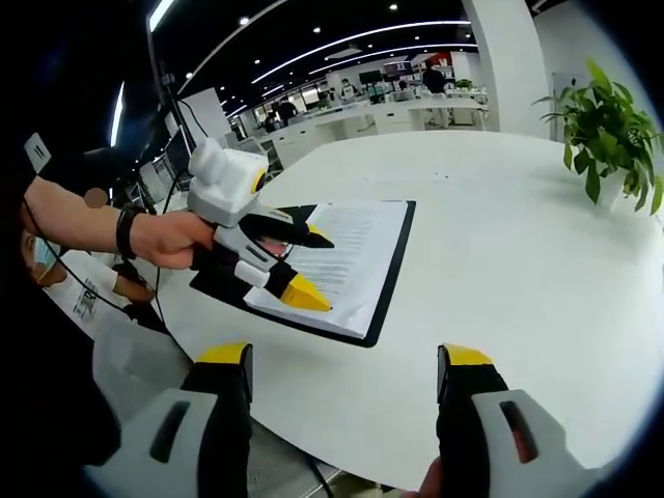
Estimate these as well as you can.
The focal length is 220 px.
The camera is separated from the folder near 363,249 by thirty-five centimetres.
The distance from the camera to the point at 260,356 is twenty-six centimetres.
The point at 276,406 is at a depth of twenty centimetres.
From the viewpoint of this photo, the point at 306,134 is two hundred forty-six centimetres away.
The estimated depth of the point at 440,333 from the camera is twenty-two centimetres.
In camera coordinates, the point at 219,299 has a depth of thirty-eight centimetres.
